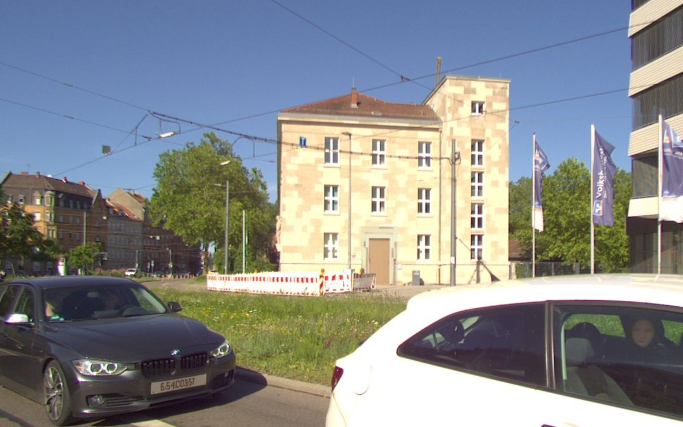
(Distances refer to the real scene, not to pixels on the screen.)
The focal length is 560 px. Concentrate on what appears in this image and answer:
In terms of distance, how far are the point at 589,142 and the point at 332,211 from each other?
2294 cm

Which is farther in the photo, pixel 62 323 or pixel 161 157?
pixel 161 157

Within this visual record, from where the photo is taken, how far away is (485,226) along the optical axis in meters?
42.1

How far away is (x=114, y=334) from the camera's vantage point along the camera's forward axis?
5.70m

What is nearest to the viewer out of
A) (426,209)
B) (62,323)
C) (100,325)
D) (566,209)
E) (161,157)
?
(100,325)

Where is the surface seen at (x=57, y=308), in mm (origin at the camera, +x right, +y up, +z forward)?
(-3425, -1128, 6979)

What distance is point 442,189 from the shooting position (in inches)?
1685

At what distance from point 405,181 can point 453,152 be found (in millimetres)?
4184

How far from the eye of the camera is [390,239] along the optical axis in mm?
42712

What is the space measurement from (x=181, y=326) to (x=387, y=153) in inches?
1492

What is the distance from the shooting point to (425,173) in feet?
143

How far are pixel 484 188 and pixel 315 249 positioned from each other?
13.6m

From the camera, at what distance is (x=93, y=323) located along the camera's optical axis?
20.3 feet

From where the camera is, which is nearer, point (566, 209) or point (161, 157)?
point (566, 209)

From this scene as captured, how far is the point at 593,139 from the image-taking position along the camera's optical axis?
896 inches

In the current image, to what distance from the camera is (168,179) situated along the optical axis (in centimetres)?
6480

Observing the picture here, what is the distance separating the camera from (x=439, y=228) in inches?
1697

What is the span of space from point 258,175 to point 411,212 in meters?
32.0

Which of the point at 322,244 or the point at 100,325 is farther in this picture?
the point at 322,244

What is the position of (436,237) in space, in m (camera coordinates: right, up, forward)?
(7.35, -1.79, 43.12)

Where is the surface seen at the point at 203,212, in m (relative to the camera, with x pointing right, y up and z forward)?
(-15.19, 0.02, 63.58)

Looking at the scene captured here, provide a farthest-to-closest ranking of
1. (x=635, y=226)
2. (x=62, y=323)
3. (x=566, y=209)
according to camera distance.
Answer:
1. (x=566, y=209)
2. (x=635, y=226)
3. (x=62, y=323)

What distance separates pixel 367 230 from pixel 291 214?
19.1ft
